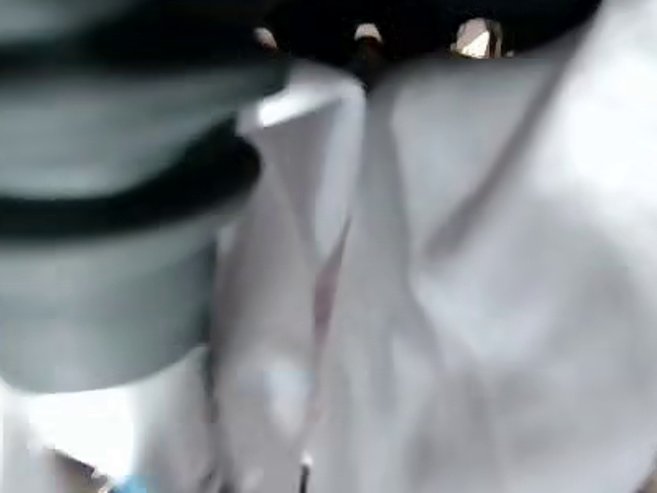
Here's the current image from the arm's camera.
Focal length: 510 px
the depth at the point at 38,181?
Options: 3.6 cm | 6.7 cm | 12.5 cm

6.7 cm

Please tell me the depth of the point at 641,363 as seen from the camera.
Options: 13.1 cm | 7.0 cm | 3.7 cm

13.1 cm

What is the depth value of the point at 566,379?
Options: 5.7 cm | 8.7 cm | 13.2 cm

13.2 cm

If I'm looking through this camera, how far away is the point at 142,67?
Options: 13.2 cm | 6.3 cm

6.3 cm

